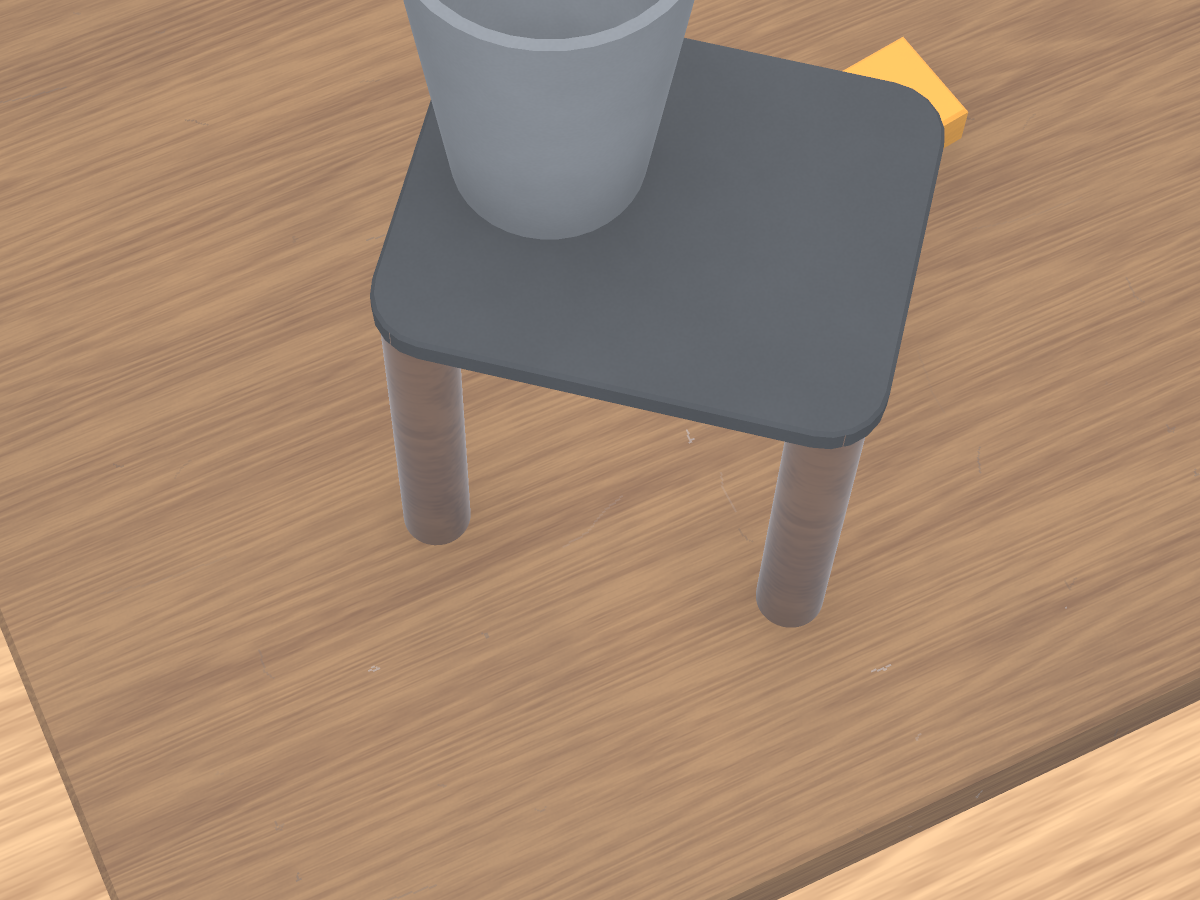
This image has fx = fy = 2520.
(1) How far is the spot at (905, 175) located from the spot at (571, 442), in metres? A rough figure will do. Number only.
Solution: 0.14
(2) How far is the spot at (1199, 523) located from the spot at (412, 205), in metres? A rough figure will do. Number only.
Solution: 0.25
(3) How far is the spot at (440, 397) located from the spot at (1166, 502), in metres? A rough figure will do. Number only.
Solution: 0.22
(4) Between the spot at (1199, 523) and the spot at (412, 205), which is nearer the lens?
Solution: spot at (412, 205)
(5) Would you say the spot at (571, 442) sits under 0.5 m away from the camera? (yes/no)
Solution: no
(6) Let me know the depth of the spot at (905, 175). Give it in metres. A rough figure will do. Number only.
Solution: 0.61
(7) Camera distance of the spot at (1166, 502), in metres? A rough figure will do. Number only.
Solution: 0.71
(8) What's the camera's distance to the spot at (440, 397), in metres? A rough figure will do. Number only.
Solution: 0.62
